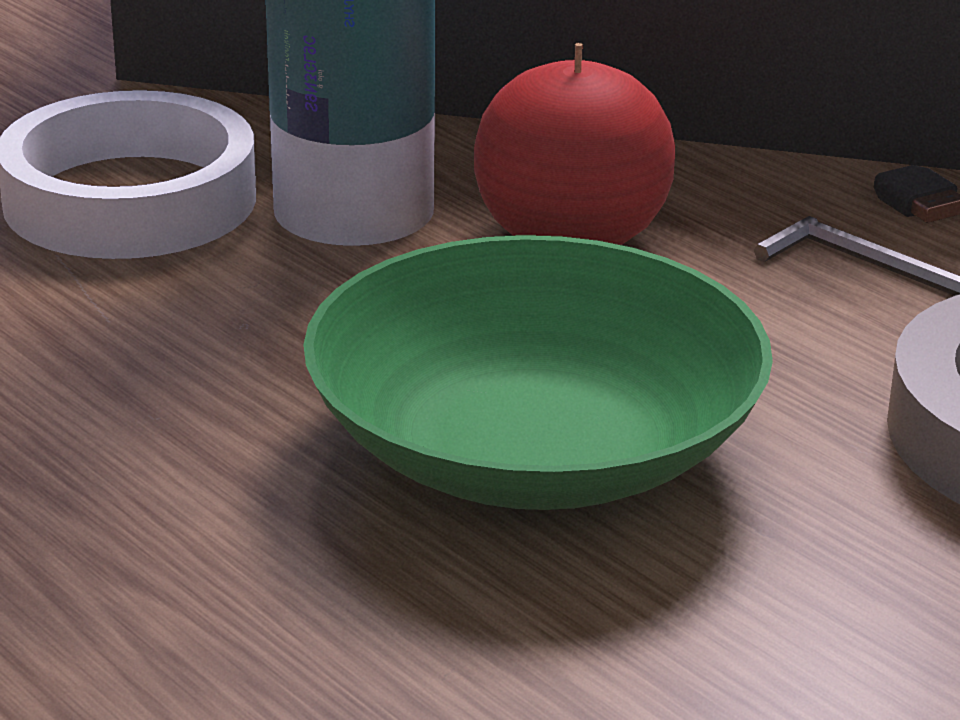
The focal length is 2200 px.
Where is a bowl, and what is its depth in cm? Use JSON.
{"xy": [537, 368], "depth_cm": 71.7}
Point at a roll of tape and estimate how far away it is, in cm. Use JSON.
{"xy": [130, 209], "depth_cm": 77.8}
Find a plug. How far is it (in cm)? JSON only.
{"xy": [918, 193], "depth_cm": 82.1}
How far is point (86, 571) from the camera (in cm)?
62.5
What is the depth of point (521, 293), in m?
0.726
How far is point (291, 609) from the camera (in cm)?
61.1
